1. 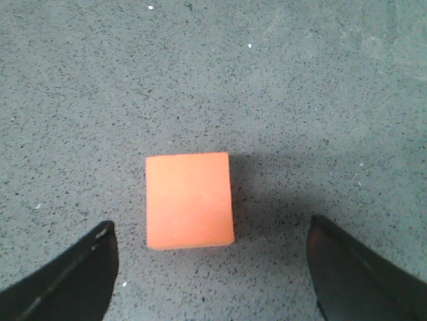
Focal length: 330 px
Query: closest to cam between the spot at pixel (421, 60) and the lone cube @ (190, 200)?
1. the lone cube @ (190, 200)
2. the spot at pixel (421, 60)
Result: 1. the lone cube @ (190, 200)
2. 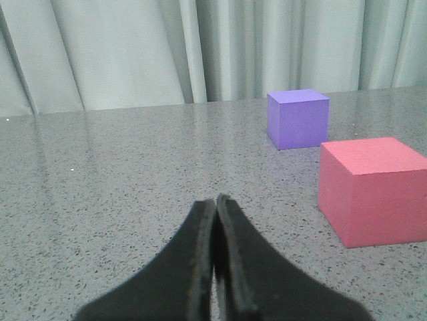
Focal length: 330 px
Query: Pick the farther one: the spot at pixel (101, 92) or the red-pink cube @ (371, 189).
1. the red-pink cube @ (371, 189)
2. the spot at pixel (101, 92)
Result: 2. the spot at pixel (101, 92)
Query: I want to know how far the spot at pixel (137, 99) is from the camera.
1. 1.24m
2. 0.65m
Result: 2. 0.65m
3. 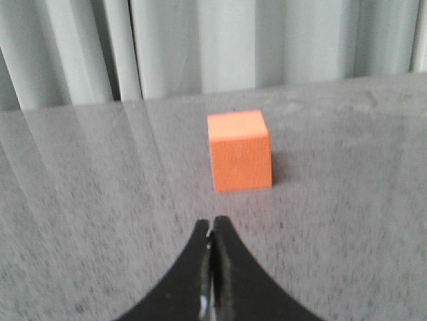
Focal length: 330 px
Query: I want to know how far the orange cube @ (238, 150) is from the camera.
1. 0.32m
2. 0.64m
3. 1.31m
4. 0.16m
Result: 1. 0.32m
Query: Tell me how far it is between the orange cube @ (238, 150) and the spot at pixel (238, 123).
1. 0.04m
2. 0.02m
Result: 1. 0.04m
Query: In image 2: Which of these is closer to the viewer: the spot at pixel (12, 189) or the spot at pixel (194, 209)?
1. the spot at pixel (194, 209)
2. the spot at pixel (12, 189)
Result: 1. the spot at pixel (194, 209)
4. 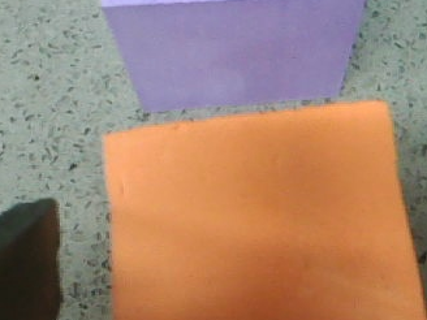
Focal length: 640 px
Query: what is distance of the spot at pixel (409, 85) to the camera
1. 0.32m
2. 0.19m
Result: 2. 0.19m
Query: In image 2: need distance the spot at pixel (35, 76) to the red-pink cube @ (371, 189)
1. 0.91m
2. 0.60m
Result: 2. 0.60m
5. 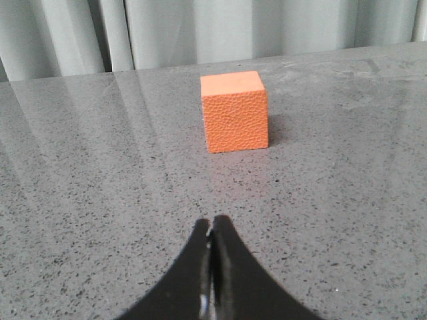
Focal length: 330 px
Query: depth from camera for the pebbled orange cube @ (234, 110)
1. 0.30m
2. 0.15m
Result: 1. 0.30m
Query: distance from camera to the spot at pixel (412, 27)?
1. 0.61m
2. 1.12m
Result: 1. 0.61m
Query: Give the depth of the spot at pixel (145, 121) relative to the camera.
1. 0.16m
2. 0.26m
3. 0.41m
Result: 3. 0.41m
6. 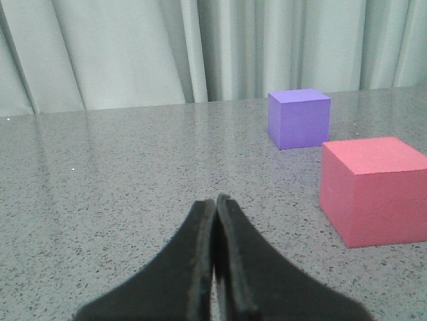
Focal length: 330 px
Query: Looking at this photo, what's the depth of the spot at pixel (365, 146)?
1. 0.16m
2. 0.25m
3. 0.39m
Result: 2. 0.25m
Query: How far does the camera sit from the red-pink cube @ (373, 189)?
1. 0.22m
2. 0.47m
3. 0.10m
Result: 1. 0.22m
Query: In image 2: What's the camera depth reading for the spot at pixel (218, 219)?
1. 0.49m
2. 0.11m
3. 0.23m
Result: 2. 0.11m
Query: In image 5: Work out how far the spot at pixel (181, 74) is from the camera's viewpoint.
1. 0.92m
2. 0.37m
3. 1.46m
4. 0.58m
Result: 4. 0.58m
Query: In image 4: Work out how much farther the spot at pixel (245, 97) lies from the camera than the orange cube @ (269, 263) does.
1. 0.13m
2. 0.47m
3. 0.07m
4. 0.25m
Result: 3. 0.07m
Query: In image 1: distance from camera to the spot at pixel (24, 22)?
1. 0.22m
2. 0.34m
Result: 2. 0.34m
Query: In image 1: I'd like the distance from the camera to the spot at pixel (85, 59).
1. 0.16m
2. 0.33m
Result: 2. 0.33m
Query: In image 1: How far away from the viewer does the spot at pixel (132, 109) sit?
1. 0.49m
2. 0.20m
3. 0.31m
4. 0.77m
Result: 3. 0.31m
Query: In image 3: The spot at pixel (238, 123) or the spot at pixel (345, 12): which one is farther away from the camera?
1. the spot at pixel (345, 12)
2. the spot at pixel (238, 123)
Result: 1. the spot at pixel (345, 12)
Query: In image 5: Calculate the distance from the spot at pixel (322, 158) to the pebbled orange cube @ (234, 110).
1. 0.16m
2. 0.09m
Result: 2. 0.09m
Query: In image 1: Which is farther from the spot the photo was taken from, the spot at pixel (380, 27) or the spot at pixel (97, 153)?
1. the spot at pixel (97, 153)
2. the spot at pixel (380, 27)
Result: 2. the spot at pixel (380, 27)
